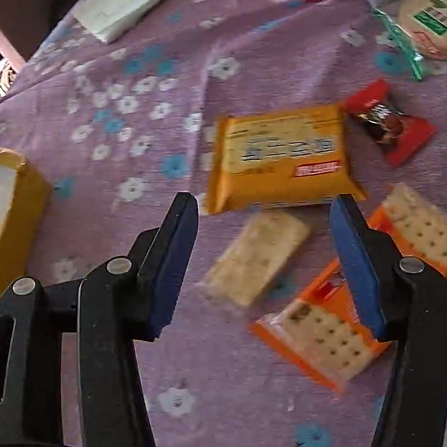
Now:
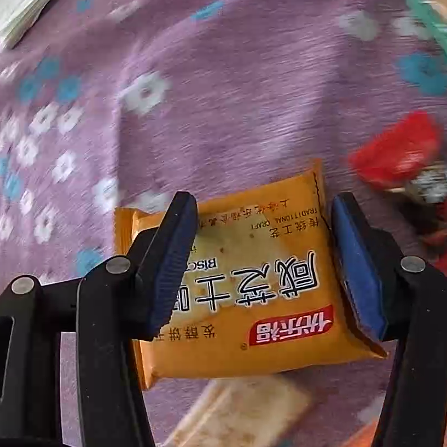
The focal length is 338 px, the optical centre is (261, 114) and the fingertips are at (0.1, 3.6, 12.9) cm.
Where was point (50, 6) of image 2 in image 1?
[145, 16]
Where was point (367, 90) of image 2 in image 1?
[354, 70]
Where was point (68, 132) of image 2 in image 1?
[166, 91]
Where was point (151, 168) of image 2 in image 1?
[225, 107]
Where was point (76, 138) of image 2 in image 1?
[172, 94]
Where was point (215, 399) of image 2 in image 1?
[249, 233]
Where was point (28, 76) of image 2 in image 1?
[135, 57]
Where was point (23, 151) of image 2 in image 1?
[125, 104]
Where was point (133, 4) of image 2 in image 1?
[216, 20]
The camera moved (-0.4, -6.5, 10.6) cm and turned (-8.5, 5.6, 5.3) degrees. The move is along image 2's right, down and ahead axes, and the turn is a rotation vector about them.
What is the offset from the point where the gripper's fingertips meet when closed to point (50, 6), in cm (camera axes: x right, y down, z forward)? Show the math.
Same point in image 1: (145, 16)
Lens distortion: too large to triangulate
Estimated depth: about 25.5 cm
Right of the camera: about -19.4 cm
Down from the camera: about -10.0 cm
From the fingertips = (right, down, depth) - fingertips = (-19.4, -10.0, 25.5) - (0.1, 3.6, 12.9) = (-19.5, -13.6, 12.6) cm
Between the fingers? no
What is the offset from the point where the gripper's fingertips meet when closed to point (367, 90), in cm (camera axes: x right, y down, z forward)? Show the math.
Same point in image 1: (354, 70)
Lens distortion: small
Corrected for the turn = (354, 70) rotated by (8.5, -5.6, -5.3) degrees = (315, 12)
Disparity in y = 12 - 90 = -78 px
Pixels from centre = 12 - 114 = -102 px
Depth = (focal length * move down - pixels from centre * move ahead) / disparity = (338 * (-6.5) - (-102) * 10.6) / (-78) = (-2197 - (-1081.2)) / (-78) = -1115.8 / (-78) = 14.3 cm
Right of the camera: about 4.7 cm
Down from the camera: about -1.0 cm
From the fingertips = (right, down, depth) - fingertips = (4.7, -1.0, 14.3) - (0.1, 3.6, 12.9) = (4.6, -4.6, 1.4) cm
Between the fingers? no
